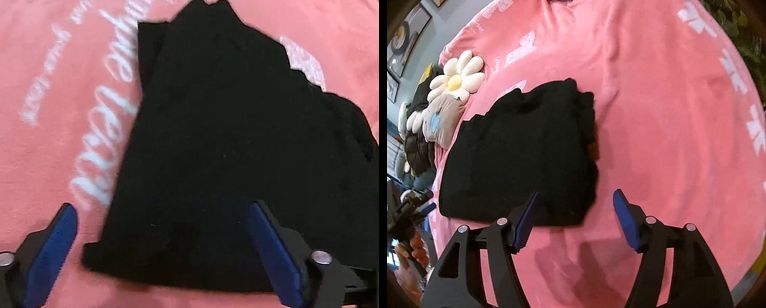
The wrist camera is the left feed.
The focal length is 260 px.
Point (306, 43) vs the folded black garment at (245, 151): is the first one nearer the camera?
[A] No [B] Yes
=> A
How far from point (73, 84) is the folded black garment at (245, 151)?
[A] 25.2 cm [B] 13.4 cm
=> B
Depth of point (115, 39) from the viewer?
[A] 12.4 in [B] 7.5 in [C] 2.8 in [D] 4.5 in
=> B
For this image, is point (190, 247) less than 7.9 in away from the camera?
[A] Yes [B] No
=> A
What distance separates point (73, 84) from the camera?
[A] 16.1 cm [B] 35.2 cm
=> A
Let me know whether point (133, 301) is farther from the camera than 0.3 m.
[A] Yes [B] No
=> B
